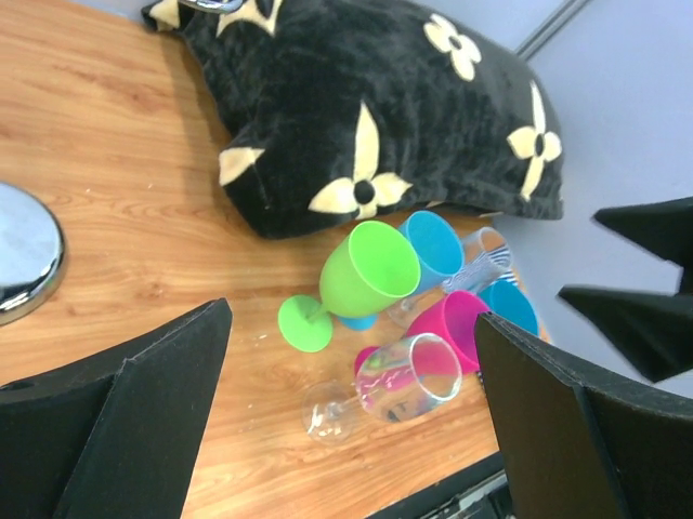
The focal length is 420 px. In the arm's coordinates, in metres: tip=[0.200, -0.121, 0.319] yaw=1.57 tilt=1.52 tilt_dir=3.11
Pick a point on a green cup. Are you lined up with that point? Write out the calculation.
Green cup: pixel (369, 260)
Going straight down, the gripper lands at: (160, 464)
Error right in the picture ≈ 0.134 m
Error up in the picture ≈ 0.198 m
Picture right, in the arm's axes = (cos(yaw), sin(yaw)) = (cos(1.57), sin(1.57)) = (0.001, 1.000)
Picture up, in the arm's axes = (-sin(yaw), cos(yaw)) = (-1.000, 0.001)
Move = error right × picture right + error up × picture up = 0.134 × (0.001, 1.000) + 0.198 × (-1.000, 0.001) = (-0.198, 0.134) m
Goal = tip + move = (0.200, -0.121) + (-0.198, 0.134) = (0.002, 0.013) m
Length of the move = √((-0.198)² + 0.134²) = 0.239 m
Lined up (within 0.02 m)? 0.239 ≥ 0.02, so no
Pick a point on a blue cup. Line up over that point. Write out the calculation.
Blue cup: pixel (504, 297)
Going straight down, the gripper lands at: (160, 464)
Error right in the picture ≈ 0.316 m
Error up in the picture ≈ 0.202 m
Picture right, in the arm's axes = (cos(yaw), sin(yaw)) = (cos(1.57), sin(1.57)) = (0.001, 1.000)
Picture up, in the arm's axes = (-sin(yaw), cos(yaw)) = (-1.000, 0.001)
Move = error right × picture right + error up × picture up = 0.316 × (0.001, 1.000) + 0.202 × (-1.000, 0.001) = (-0.202, 0.316) m
Goal = tip + move = (0.200, -0.121) + (-0.202, 0.316) = (-0.002, 0.195) m
Length of the move = √((-0.202)² + 0.316²) = 0.375 m
Lined up to begin with (within 0.02 m)? 0.375 ≥ 0.02, so no
